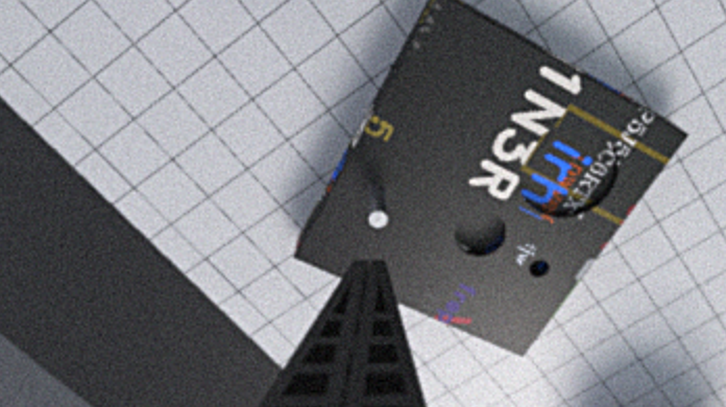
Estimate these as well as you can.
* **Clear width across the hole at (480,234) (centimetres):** 1.5
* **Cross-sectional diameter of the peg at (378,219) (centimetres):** 0.5
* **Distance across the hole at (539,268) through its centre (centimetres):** 0.6
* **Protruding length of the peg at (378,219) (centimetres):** 1.8
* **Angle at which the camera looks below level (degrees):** 64
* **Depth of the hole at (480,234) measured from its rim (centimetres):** 0.5
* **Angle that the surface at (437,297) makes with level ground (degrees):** 0
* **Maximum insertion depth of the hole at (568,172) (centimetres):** 0.4
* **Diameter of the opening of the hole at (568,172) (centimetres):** 3.0
